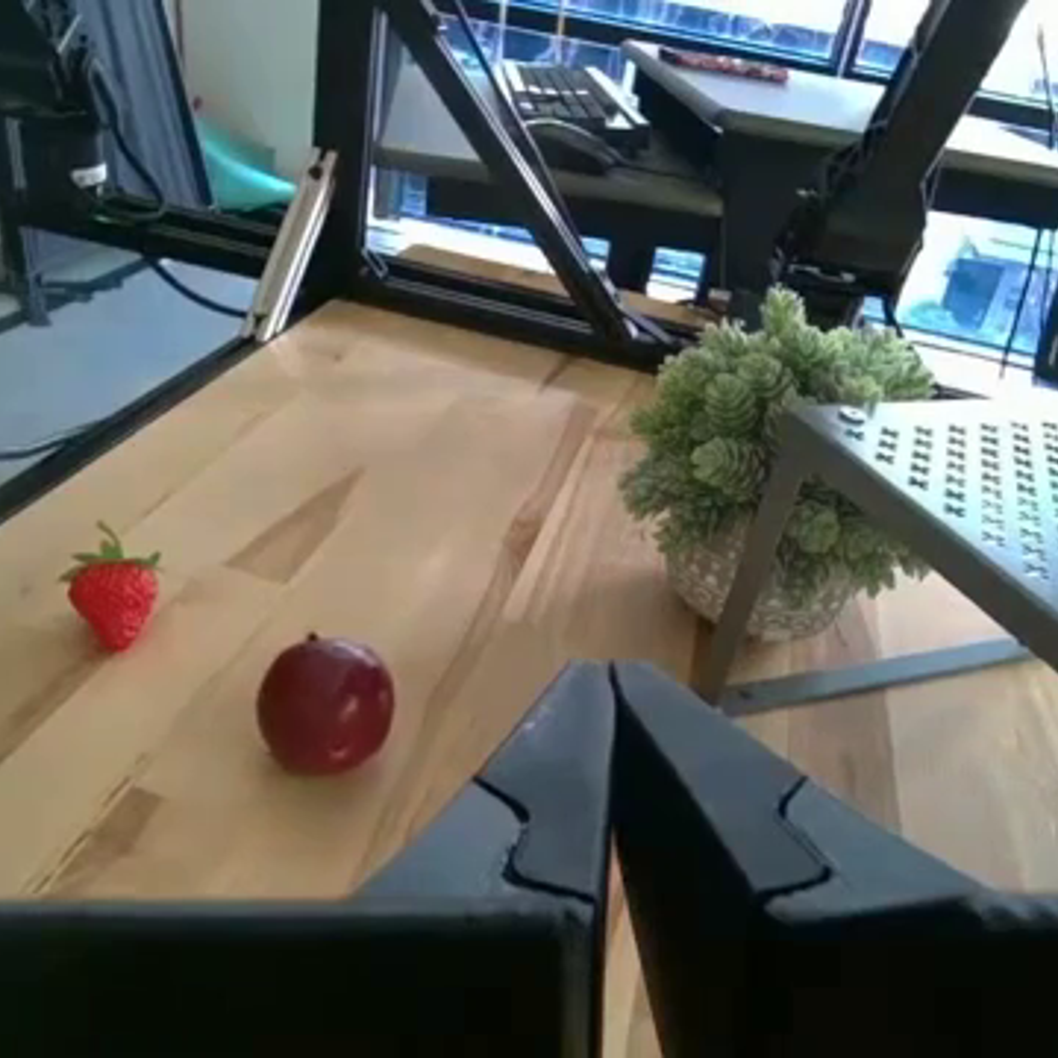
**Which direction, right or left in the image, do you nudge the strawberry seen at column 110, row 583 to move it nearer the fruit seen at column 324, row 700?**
Right

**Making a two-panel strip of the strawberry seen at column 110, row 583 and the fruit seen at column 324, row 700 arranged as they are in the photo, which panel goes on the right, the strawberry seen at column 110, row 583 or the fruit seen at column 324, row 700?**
The fruit

